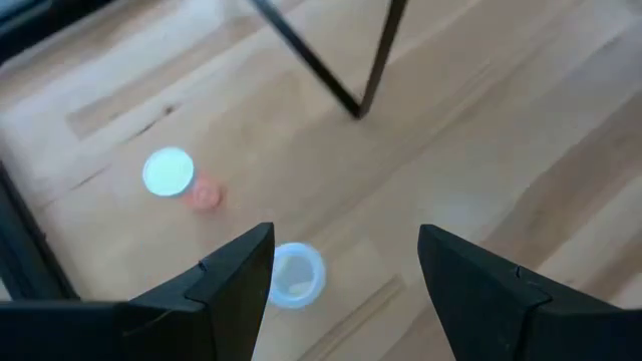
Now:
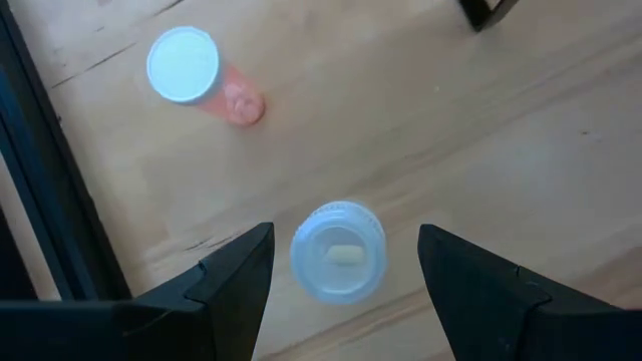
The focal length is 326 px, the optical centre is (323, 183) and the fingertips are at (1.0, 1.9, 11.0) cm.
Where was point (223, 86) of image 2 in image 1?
[194, 182]
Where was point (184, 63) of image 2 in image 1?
[170, 170]
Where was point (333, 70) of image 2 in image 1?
[268, 160]
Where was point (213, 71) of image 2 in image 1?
[190, 173]
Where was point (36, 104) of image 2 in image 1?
[25, 228]
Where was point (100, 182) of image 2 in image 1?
[87, 281]
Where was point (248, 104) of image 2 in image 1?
[209, 194]
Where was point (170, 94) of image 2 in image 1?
[160, 192]
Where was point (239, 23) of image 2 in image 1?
[194, 138]
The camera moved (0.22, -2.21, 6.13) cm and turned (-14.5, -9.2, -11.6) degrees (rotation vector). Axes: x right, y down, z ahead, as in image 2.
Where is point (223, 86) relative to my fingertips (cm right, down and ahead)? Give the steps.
In image 1: (194, 182)
Lens distortion: small
Without the rotation = (194, 182) rotated by (14.5, 9.2, 11.6) degrees = (258, 79)
Shift in x = 258 - 223 = 35 px
Pixels from centre = 258 - 323 = -65 px
Depth = (focal length * move right - pixels from centre * move ahead) / shift = (326 * 0.22 - (-65) * 6.13) / 35 = (71.72 - (-398.45)) / 35 = 470.17 / 35 = 13.4 cm
Right of the camera = (x - centre x) * depth / focal length = (223 - 323) * 13.4 / 326 = -4.1 cm
Down from the camera = (y - centre y) * depth / focal length = (86 - 183) * 13.4 / 326 = -4.0 cm
From the fingertips = (right, down, depth) - fingertips = (-4.1, -4.0, 13.4) - (1.0, 1.9, 11.0) = (-5.1, -5.9, 2.4) cm
If I closed now, would that point be between the fingertips? no
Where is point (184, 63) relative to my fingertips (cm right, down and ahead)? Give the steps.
In image 1: (170, 170)
Lens distortion: small
Without the rotation = (170, 170) rotated by (14.5, 9.2, 11.6) degrees = (237, 63)
Shift in x = 237 - 184 = 53 px
Pixels from centre = 237 - 323 = -86 px
Depth = (focal length * move right - pixels from centre * move ahead) / shift = (326 * 0.22 - (-86) * 6.13) / 53 = (71.72 - (-527.18)) / 53 = 598.9 / 53 = 11.3 cm
Right of the camera = (x - centre x) * depth / focal length = (184 - 323) * 11.3 / 326 = -4.8 cm
Down from the camera = (y - centre y) * depth / focal length = (63 - 183) * 11.3 / 326 = -4.2 cm
From the fingertips = (right, down, depth) - fingertips = (-4.8, -4.2, 11.3) - (1.0, 1.9, 11.0) = (-5.8, -6.1, 0.3) cm
If I closed now, would that point be between the fingertips? no
